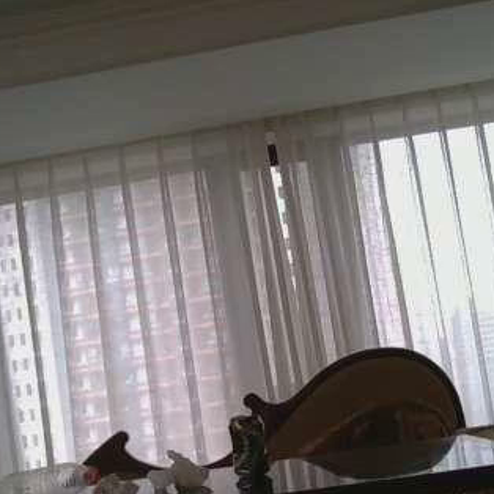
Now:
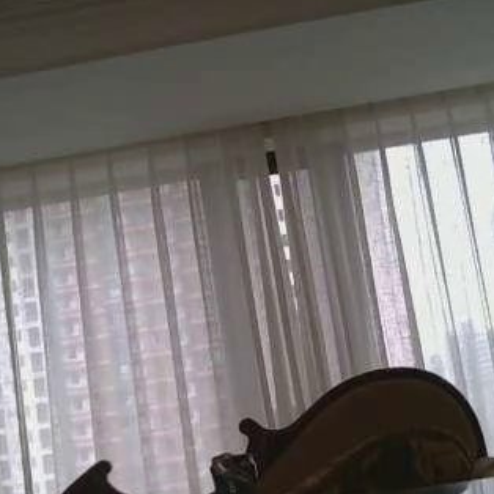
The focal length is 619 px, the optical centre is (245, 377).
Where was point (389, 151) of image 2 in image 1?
[382, 145]
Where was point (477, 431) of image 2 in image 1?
[457, 405]
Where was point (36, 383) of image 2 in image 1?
[56, 360]
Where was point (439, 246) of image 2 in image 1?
[428, 234]
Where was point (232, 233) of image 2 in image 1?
[235, 222]
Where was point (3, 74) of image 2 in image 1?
[29, 81]
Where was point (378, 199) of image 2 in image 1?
[371, 190]
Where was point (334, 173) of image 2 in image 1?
[331, 165]
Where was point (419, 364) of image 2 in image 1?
[407, 344]
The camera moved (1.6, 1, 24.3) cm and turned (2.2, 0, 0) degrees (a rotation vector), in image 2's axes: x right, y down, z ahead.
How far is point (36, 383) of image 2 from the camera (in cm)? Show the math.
Match in image 1: (56, 360)
Lens distortion: small
Corrected for the turn = (56, 360) rotated by (-2.2, 0, 0) degrees = (56, 384)
Shift in x = 56 - 36 = 20 px
Pixels from centre = 56 - 245 = -189 px
Depth = (focal length * move right - pixels from centre * move ahead) / shift = (619 * 1.6 - (-189) * 24.3) / 20 = (990.4 - (-4592.7)) / 20 = 5583.1 / 20 = 279.2 cm
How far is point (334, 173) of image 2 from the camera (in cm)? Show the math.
Match in image 1: (331, 165)
Lens distortion: small
Corrected for the turn = (331, 165) rotated by (-2.2, 0, 0) degrees = (330, 191)
Shift in y = 191 - 173 = 18 px
Pixels from centre = 191 - 377 = -186 px
Depth = (focal length * move down - pixels from centre * move ahead) / shift = (619 * 1 - (-186) * 24.3) / 18 = (619 - (-4519.8)) / 18 = 5138.8 / 18 = 285.5 cm
